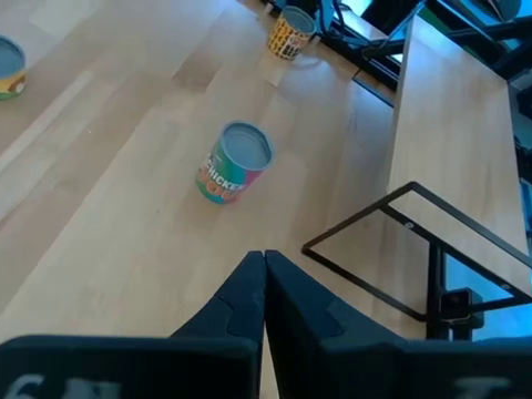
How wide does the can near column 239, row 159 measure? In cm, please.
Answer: About 5.8 cm
